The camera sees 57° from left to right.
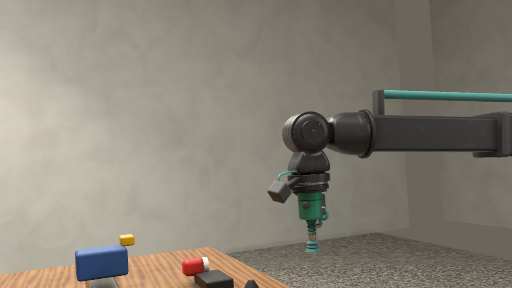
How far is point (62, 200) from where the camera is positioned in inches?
171.41

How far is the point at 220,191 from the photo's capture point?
16.227ft

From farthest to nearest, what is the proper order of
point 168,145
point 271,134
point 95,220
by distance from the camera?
point 271,134
point 168,145
point 95,220

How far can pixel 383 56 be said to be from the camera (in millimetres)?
5838

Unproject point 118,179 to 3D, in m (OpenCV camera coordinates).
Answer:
(-1.318, 0.340, 4.554)

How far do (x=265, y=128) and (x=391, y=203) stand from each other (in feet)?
6.188

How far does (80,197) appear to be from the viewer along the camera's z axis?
441.5 cm

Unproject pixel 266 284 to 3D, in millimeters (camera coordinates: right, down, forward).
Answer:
(22, 299, 1012)

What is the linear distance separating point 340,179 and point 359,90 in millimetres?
1094

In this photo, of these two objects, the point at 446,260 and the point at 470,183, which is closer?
the point at 446,260

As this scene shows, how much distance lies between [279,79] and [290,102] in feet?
0.931

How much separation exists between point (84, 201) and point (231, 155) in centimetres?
151.9

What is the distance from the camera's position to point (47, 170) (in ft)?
14.162

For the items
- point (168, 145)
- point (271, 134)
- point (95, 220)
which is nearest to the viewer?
point (95, 220)

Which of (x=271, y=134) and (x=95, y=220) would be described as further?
(x=271, y=134)

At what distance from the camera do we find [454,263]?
397.9cm

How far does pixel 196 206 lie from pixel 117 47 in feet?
5.748

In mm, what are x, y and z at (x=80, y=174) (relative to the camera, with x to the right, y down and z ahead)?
(-1634, 284, 4424)

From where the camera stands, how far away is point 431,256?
14.035ft

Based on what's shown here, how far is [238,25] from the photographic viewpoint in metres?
5.110

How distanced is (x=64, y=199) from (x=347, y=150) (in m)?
4.093

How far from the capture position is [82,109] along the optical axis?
4457 millimetres

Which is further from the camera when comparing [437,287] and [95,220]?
[95,220]
